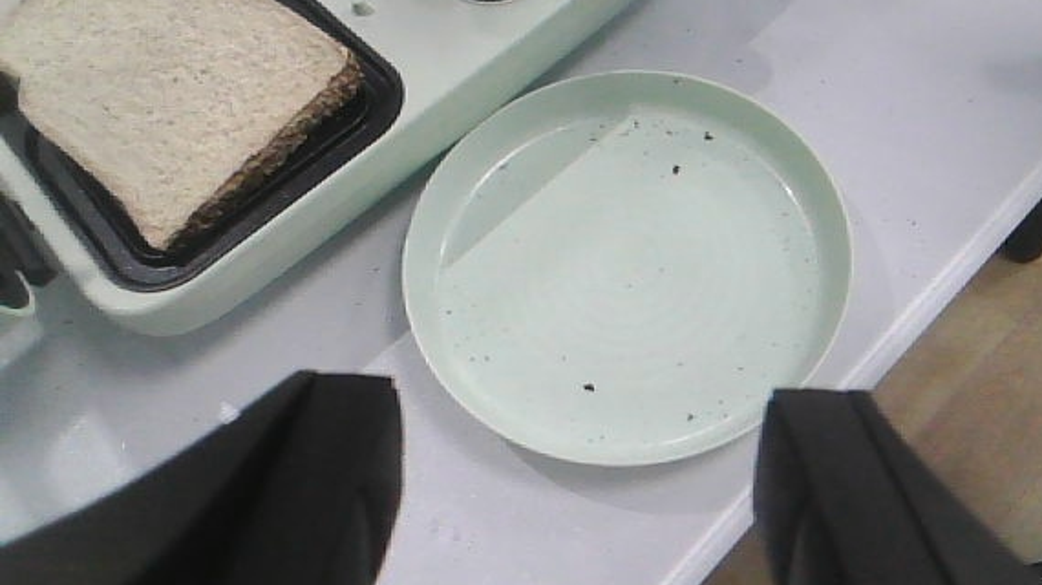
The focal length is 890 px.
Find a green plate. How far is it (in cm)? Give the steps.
Position in the image: (627, 255)
Edges: (404, 287), (848, 250)
Span in pixels = sqrt((848 - 404)^2 + (287 - 250)^2) = 446 px
Physical span ≈ 18.3 cm
Distance = focal length * physical span / span in pixels = 890 * 18.3 / 446 = 36.5 cm
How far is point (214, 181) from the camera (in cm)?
34.3
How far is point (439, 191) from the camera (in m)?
0.40
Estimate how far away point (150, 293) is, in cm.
33.5
